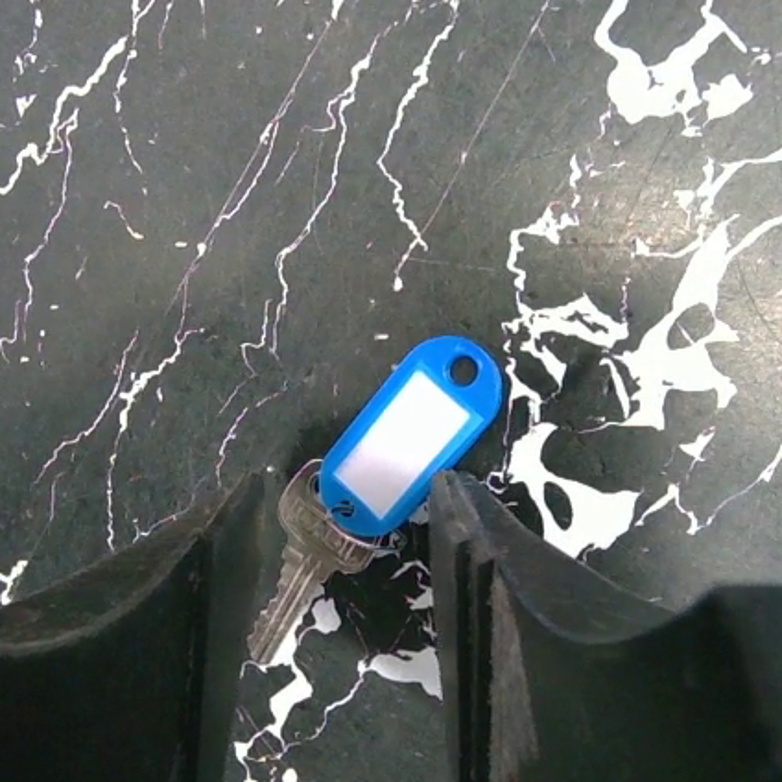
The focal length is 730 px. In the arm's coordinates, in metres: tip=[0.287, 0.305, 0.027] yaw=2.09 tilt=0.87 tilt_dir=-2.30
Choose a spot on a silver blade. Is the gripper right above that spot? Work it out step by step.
Silver blade: at (296, 570)
Where the gripper would land: (356, 478)
Error right in the picture ≈ -0.017 m
Error up in the picture ≈ -0.024 m
Picture right, in the arm's axes = (cos(yaw), sin(yaw)) = (cos(2.09), sin(2.09)) = (-0.496, 0.868)
Picture up, in the arm's axes = (-sin(yaw), cos(yaw)) = (-0.868, -0.496)
Move = error right × picture right + error up × picture up = -0.017 × (-0.496, 0.868) + (-0.024) × (-0.868, -0.496) = (0.029, -0.003) m
Goal = tip + move = (0.287, 0.305) + (0.029, -0.003) = (0.316, 0.302) m
Length of the move = √(0.029² + (-0.003)²) = 0.029 m
Lined up (within 0.02 m)? 0.029 ≥ 0.02, so no
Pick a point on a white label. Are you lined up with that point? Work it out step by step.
White label: at (406, 436)
Where the gripper would land: (356, 478)
Error right in the picture ≈ 0.011 m
Error up in the picture ≈ 0.009 m
Picture right, in the arm's axes = (cos(yaw), sin(yaw)) = (cos(2.09), sin(2.09)) = (-0.496, 0.868)
Picture up, in the arm's axes = (-sin(yaw), cos(yaw)) = (-0.868, -0.496)
Move = error right × picture right + error up × picture up = 0.011 × (-0.496, 0.868) + 0.009 × (-0.868, -0.496) = (-0.013, 0.005) m
Goal = tip + move = (0.287, 0.305) + (-0.013, 0.005) = (0.274, 0.310) m
Length of the move = √((-0.013)² + 0.005²) = 0.014 m
Lined up (within 0.02 m)? 0.014 < 0.02, so yes
